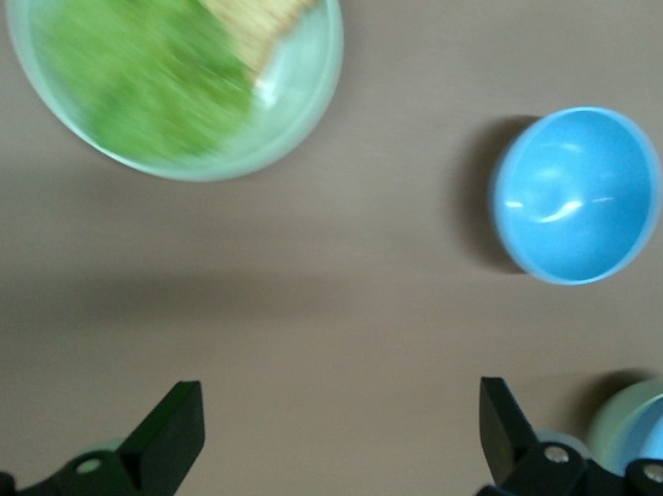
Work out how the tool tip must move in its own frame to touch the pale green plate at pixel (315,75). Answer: Left by 3.2 centimeters, up by 14.6 centimeters, forward by 19.1 centimeters
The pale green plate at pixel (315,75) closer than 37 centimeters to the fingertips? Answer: Yes
